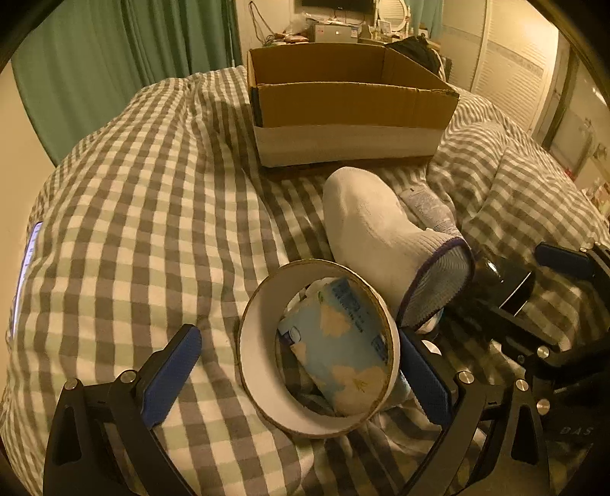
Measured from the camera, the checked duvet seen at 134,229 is 11.7cm away.
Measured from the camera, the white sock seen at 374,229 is 12.0cm away.
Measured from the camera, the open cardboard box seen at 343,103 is 16.5cm away.
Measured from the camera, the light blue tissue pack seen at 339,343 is 11.0cm away.
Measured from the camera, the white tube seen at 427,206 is 20.0cm away.
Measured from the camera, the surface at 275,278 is 12.5cm away.
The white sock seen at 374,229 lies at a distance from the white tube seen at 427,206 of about 12.4cm.
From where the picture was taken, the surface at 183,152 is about 18.4cm away.
